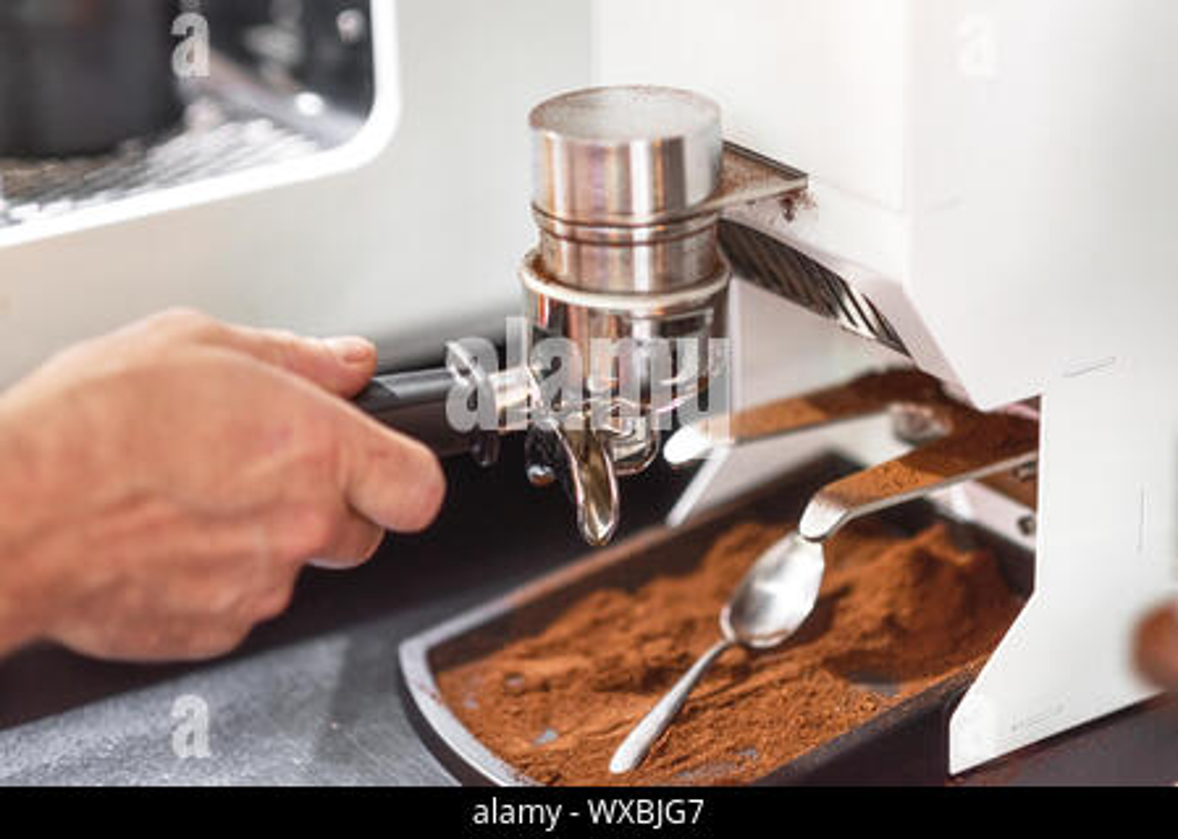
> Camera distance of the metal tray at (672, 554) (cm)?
approximately 100.7cm
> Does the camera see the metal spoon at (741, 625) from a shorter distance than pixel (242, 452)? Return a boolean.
false
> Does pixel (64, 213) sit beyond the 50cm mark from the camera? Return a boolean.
true
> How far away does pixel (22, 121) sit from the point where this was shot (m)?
approximately 1.015m
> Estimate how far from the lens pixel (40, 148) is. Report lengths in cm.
approximately 101.6cm
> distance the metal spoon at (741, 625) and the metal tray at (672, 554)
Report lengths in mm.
approximately 61mm
